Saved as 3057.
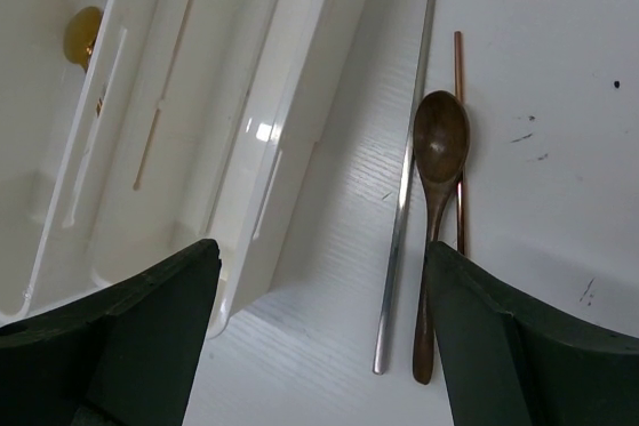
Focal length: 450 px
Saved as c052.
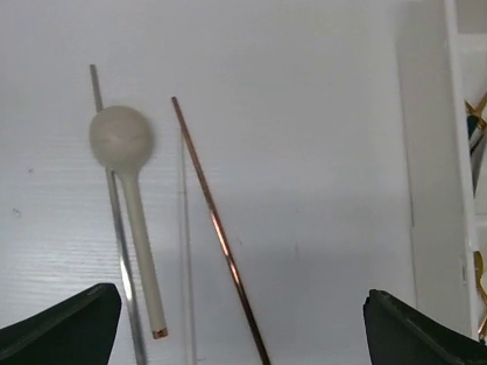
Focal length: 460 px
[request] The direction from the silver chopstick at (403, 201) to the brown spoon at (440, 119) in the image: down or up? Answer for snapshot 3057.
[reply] Up
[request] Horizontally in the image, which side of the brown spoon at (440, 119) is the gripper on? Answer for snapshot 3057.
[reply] Left
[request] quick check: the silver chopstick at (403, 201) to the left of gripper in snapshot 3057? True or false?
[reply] False
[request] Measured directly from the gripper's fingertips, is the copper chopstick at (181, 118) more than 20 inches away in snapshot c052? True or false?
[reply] False
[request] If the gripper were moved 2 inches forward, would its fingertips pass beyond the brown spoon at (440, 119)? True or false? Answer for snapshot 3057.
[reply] False
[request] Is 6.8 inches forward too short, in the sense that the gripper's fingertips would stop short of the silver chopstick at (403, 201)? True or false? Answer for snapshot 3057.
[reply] False
